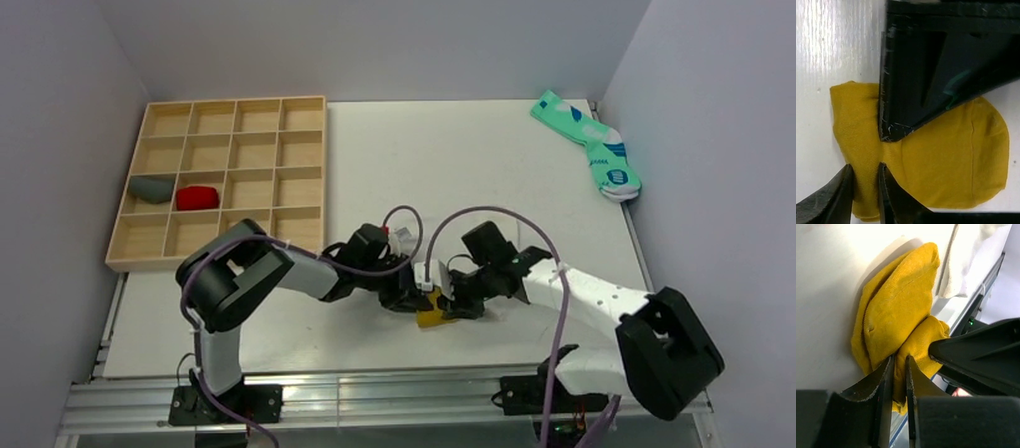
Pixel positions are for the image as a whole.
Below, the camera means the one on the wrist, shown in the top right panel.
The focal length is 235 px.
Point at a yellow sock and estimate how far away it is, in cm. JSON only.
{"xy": [947, 154], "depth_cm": 16.5}
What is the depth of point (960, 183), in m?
0.17
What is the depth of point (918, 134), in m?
0.16
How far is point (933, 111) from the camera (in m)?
0.13
